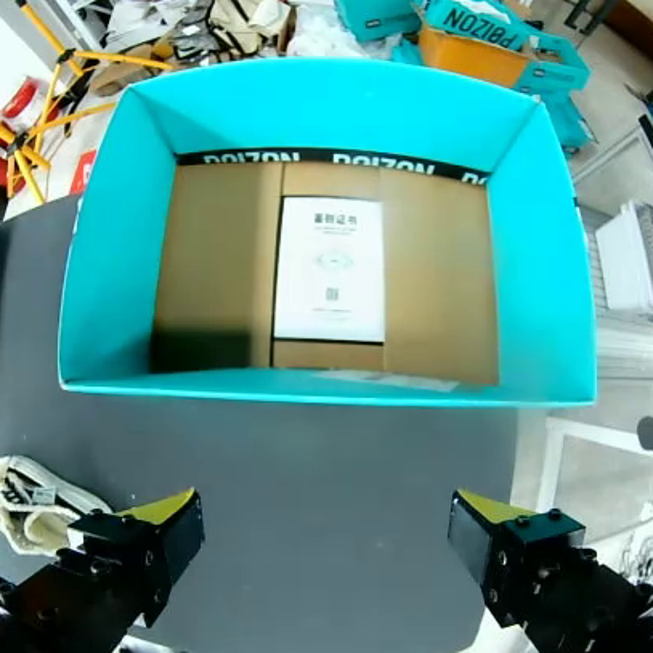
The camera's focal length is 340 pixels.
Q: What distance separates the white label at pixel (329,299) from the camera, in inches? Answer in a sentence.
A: The estimated depth of the white label at pixel (329,299) from the camera is 13.6 inches.
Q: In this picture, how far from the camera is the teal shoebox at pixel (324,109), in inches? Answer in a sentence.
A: The teal shoebox at pixel (324,109) lies at roughly 9.9 inches from the camera.
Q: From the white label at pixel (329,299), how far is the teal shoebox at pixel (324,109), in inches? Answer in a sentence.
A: From the white label at pixel (329,299) to the teal shoebox at pixel (324,109) it is 7.9 inches.
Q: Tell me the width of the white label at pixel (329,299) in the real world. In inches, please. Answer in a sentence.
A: The physical width of the white label at pixel (329,299) comes out to 4.3 inches.
